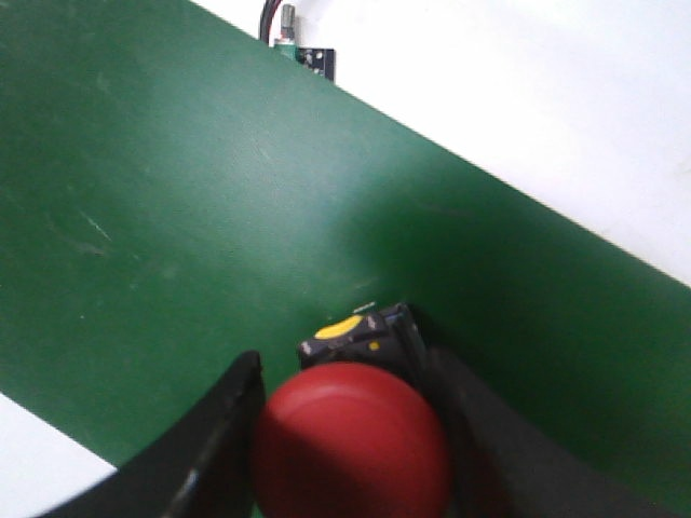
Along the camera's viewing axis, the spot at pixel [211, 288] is 17.4 cm out.
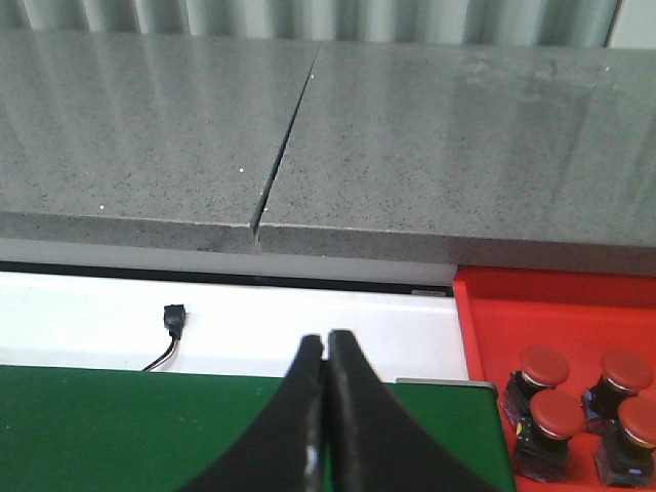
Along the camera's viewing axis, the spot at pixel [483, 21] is 100.5 cm out.
